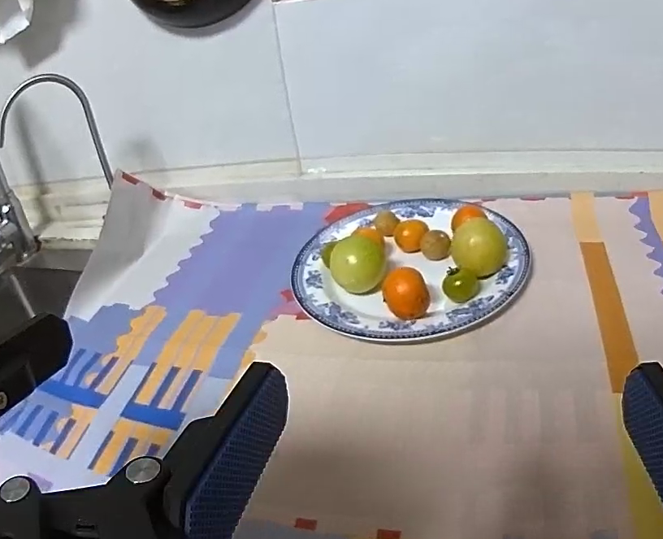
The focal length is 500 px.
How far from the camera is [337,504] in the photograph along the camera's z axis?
11.07 inches

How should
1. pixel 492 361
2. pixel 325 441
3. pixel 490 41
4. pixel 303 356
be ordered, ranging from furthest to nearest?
pixel 490 41 → pixel 303 356 → pixel 492 361 → pixel 325 441

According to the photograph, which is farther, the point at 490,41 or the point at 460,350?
the point at 490,41

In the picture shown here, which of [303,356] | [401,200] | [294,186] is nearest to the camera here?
[303,356]

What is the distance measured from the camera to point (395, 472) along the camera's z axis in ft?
0.957

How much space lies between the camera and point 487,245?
406 millimetres

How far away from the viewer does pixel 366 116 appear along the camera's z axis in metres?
0.532

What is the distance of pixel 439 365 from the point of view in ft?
1.176

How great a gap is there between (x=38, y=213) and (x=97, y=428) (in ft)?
1.874

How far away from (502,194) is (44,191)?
0.742 metres

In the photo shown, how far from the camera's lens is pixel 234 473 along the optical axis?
0.296 ft

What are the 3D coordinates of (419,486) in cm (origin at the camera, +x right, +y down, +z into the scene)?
(4.7, 13.1, 27.9)

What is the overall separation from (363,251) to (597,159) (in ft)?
0.913

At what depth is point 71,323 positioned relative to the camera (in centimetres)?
53.5

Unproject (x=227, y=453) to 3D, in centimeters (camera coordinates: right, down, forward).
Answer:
(-2.1, 3.4, 8.9)

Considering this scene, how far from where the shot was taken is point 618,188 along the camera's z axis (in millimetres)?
470

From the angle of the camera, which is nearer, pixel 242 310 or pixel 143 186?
pixel 242 310

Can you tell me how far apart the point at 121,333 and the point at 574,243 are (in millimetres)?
458

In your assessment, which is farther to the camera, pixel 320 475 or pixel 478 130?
pixel 478 130

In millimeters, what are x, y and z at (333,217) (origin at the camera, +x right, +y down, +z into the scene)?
(2, -59, 569)

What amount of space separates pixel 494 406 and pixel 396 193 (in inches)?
11.95

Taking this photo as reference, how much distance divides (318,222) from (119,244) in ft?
0.825

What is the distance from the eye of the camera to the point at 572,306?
0.374 m
